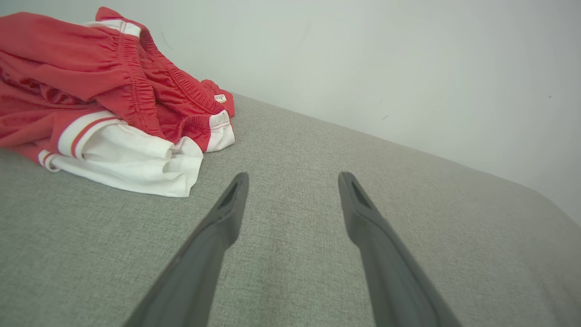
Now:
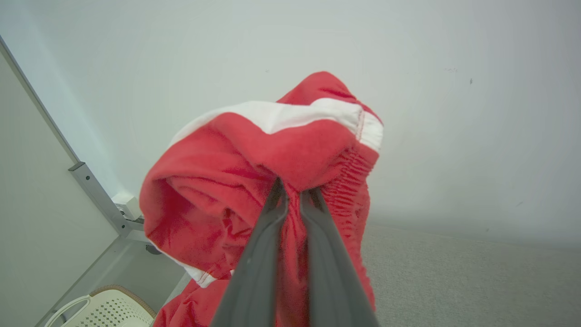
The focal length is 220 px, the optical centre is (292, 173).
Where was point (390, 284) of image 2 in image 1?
[283, 122]
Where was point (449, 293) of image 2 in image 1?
[330, 135]
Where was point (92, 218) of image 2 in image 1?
out of view
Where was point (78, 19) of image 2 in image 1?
out of view
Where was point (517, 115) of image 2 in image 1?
[405, 30]
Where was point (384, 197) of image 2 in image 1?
[297, 96]
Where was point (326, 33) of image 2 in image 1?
out of view
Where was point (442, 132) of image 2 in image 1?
[351, 33]
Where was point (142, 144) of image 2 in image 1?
out of view
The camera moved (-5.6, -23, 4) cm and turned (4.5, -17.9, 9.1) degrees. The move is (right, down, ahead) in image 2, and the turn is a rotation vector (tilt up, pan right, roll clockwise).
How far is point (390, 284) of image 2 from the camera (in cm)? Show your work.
Match in image 1: (283, 122)
Lens distortion: small
Without the rotation = (283, 122) rotated by (-4.5, 17.9, -9.1) degrees = (346, 135)
Disparity in y = 135 - 284 = -149 px
Pixels from centre = 135 - 173 = -38 px
Depth = (focal length * move down - pixels from centre * move ahead) / disparity = (220 * (-23) - (-38) * 4) / (-149) = (-5060 - (-152)) / (-149) = -4908 / (-149) = 32.9 cm
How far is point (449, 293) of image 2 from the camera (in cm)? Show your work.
Match in image 1: (330, 135)
Lens distortion: small
Without the rotation = (330, 135) rotated by (-4.5, 17.9, -9.1) degrees = (400, 138)
Disparity in y = 138 - 293 = -155 px
Pixels from centre = 138 - 173 = -35 px
Depth = (focal length * move down - pixels from centre * move ahead) / disparity = (220 * (-23) - (-35) * 4) / (-155) = (-5060 - (-140)) / (-155) = -4920 / (-155) = 31.7 cm
